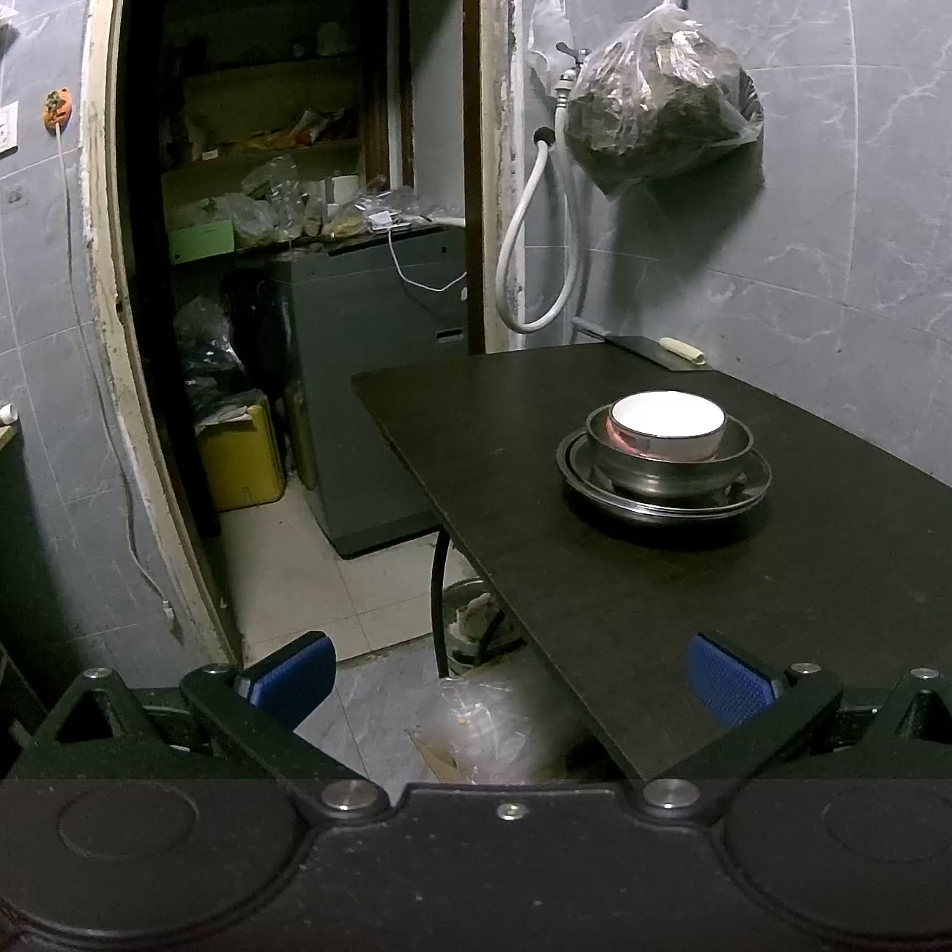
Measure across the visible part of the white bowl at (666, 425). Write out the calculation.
True size ≈ 8.3 cm
Edges: (609, 416), (722, 432)
Size in the image = √((722 − 609)² + (432 − 416)²) = 114 px
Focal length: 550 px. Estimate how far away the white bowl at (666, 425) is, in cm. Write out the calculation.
Distance = focal length × true size / size in the image = 550 × 8.3 / 114 = 40.0 cm
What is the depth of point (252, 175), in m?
1.663
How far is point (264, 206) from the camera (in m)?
1.705
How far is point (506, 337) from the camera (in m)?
1.075
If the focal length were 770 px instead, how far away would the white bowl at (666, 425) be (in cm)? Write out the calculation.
Distance = focal length × true size / size in the image = 770 × 8.3 / 114 = 56.1 cm
